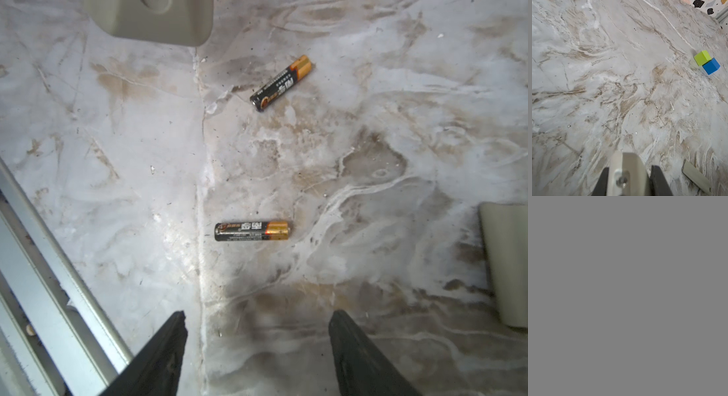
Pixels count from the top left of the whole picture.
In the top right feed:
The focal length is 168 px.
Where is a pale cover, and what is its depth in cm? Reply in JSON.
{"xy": [696, 176], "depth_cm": 28.7}
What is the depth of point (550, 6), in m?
0.283
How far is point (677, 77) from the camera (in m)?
0.395
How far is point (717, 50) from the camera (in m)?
0.610
